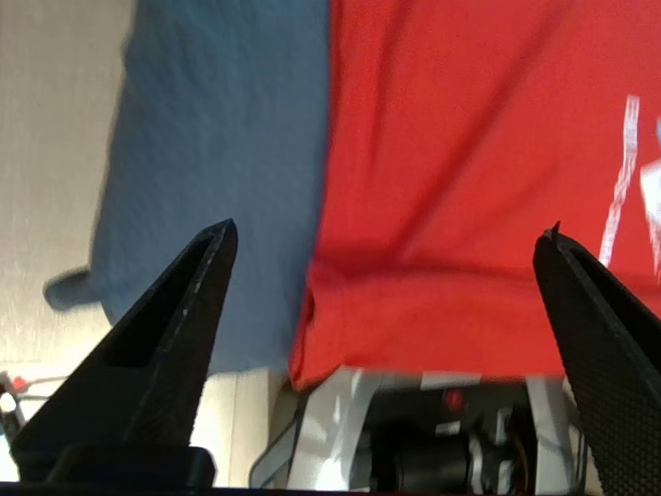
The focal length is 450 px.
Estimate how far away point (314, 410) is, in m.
0.625
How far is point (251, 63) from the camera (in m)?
0.237
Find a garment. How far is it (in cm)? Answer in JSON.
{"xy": [216, 157], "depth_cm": 24.3}
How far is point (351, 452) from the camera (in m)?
0.652
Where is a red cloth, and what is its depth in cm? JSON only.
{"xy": [531, 114], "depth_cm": 27.3}
